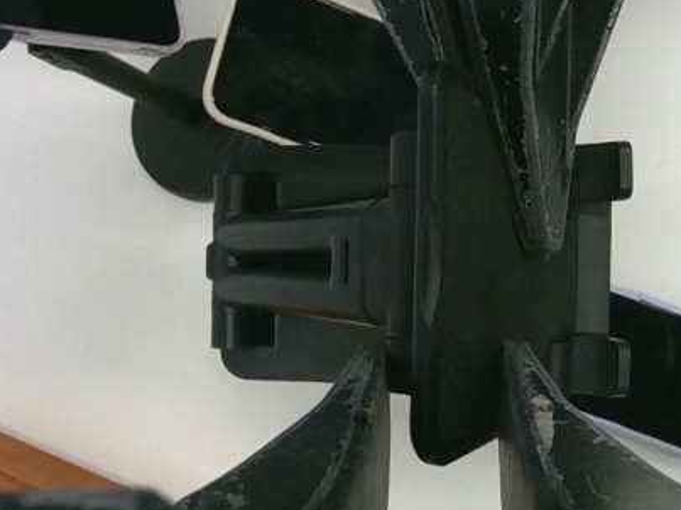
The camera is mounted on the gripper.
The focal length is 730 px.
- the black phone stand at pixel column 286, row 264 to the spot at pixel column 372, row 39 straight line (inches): 9
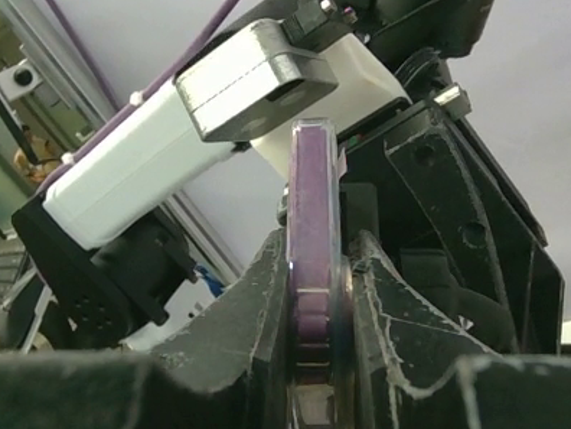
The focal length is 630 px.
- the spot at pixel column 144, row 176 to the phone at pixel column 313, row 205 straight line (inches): 11
